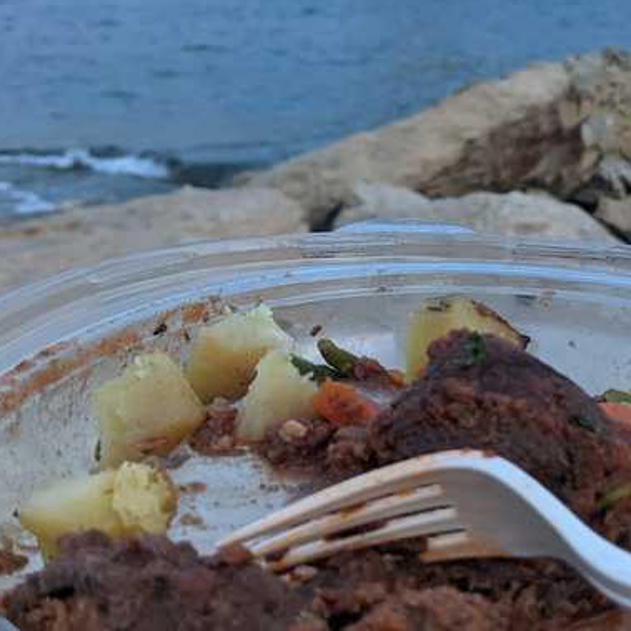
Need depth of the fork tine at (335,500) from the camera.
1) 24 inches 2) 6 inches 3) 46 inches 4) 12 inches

4)

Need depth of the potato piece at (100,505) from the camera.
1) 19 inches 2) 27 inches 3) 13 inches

3)

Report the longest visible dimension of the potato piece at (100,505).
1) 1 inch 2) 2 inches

1)

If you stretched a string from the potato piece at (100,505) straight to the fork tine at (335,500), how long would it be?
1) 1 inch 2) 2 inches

2)

